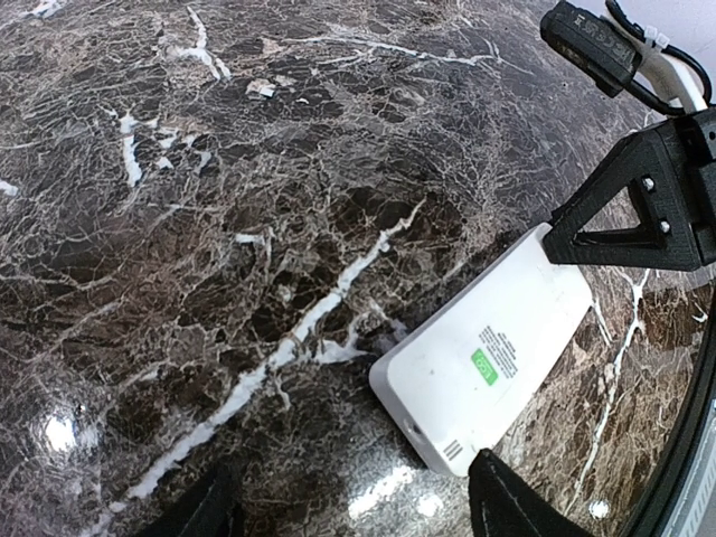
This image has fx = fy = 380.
Query: Given the remote control at (481,358) and point (169,495), return the one closer to the camera.
Result: point (169,495)
Query: From this vantage point, how far off is point (132,177)? Measure in cm. Digits only.
Result: 13.5
Query: Please report the distance between the lens and point (79,64). Measure in cm. Digits only.
Result: 14.1
Query: Estimate depth: point (327,302). Measure in cm. Digits only.
Result: 14.7
Query: is point (521,60) nearer to camera compared to point (255,72)
Reply YES or NO.
Result: NO
